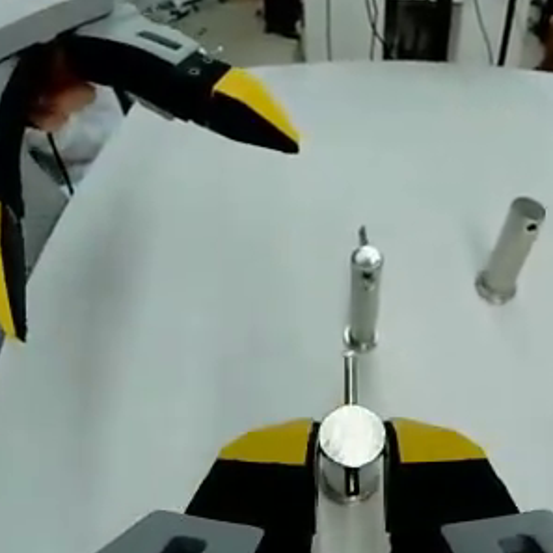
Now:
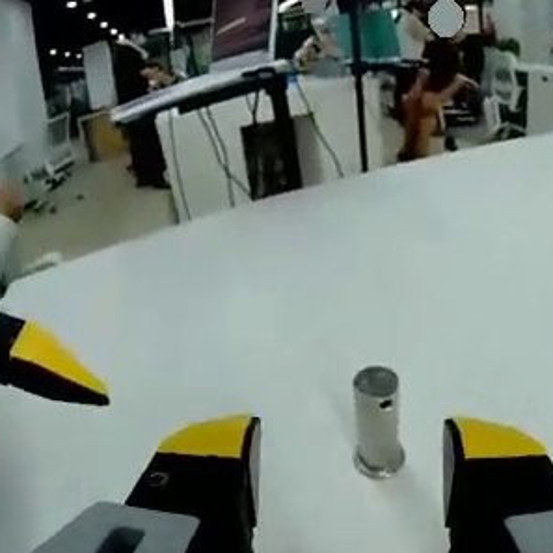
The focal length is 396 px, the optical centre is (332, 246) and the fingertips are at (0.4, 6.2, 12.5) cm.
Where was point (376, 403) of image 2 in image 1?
[524, 224]
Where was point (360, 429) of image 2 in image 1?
[495, 251]
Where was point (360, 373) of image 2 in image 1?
[515, 199]
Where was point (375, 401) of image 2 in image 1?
[524, 222]
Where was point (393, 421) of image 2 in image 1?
[530, 252]
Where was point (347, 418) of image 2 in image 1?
[475, 250]
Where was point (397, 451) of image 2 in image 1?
[513, 286]
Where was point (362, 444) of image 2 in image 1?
[490, 267]
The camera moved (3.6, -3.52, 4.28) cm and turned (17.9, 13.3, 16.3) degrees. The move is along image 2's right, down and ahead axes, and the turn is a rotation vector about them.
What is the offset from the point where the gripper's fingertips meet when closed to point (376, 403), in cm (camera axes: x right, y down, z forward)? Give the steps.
Match in image 1: (524, 224)
Lens distortion: too large to triangulate
Estimated depth ≈ 14.8 cm
Right of the camera ≈ 1.7 cm
Down from the camera ≈ 6.2 cm
Offset = (right, down, depth) - fingertips = (1.7, 6.2, 14.8) - (0.4, 6.2, 12.5) = (1.3, 0.0, 2.3) cm
Between the fingers? no
